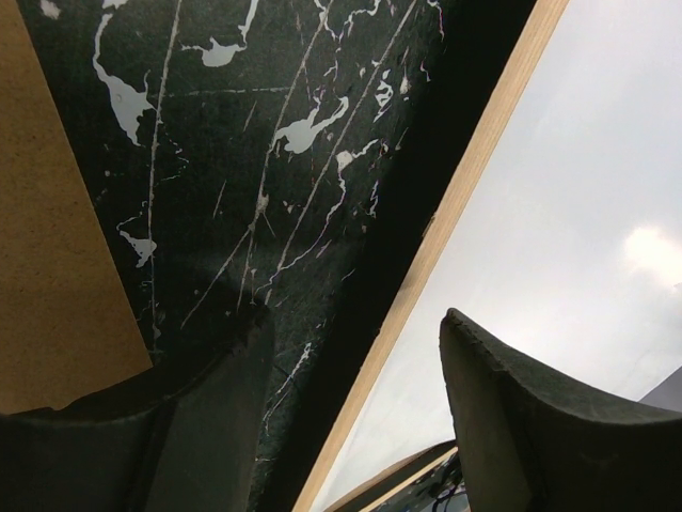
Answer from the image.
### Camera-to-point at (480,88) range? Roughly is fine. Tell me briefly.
Roughly 124 mm.

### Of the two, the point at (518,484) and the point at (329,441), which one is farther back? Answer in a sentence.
It would be the point at (329,441).

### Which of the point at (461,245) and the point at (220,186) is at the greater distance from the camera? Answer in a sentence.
The point at (461,245) is farther.

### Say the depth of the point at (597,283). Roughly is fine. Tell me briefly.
Somewhere near 262 mm.

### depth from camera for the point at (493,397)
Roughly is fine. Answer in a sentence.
I'd say 86 mm.

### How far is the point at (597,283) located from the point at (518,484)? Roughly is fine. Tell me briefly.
226 mm or so.

